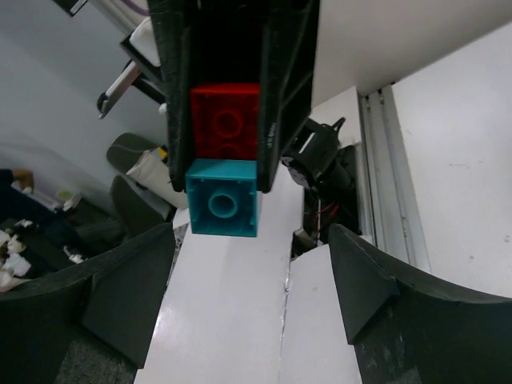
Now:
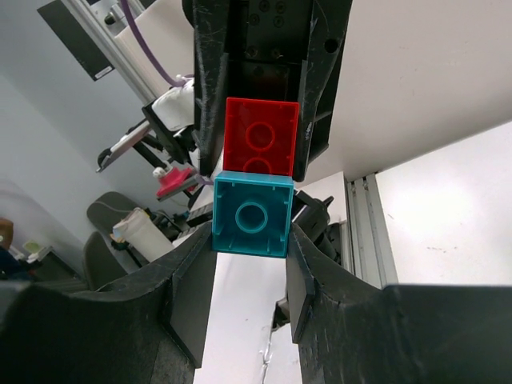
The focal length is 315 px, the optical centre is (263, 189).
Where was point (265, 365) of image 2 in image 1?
[286, 292]
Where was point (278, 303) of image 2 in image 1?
[295, 233]
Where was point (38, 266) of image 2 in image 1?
[73, 212]
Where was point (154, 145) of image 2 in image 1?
[151, 81]
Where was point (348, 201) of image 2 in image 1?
[362, 119]
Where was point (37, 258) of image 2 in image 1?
[71, 205]
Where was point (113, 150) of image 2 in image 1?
[108, 94]
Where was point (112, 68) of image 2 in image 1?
[86, 0]
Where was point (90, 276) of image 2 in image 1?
[120, 217]
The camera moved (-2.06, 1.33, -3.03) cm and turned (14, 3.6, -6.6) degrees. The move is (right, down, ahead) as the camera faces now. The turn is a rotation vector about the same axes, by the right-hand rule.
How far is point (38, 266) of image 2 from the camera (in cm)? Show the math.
In image 1: (73, 212)
Lens distortion: small
Corrected for the turn = (73, 212) rotated by (-14, -3.6, 6.6) degrees = (30, 269)
Disparity in x = 30 - 38 = -8 px, too small to triangulate
Depth by eye ≈ 232.4 cm
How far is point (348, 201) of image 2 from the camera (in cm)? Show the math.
In image 1: (362, 119)
Lens distortion: small
Corrected for the turn = (362, 119) rotated by (-14, -3.6, 6.6) degrees = (342, 208)
Disparity in y = 208 - 201 = 7 px, too small to triangulate
Depth by eye ≈ 70.6 cm
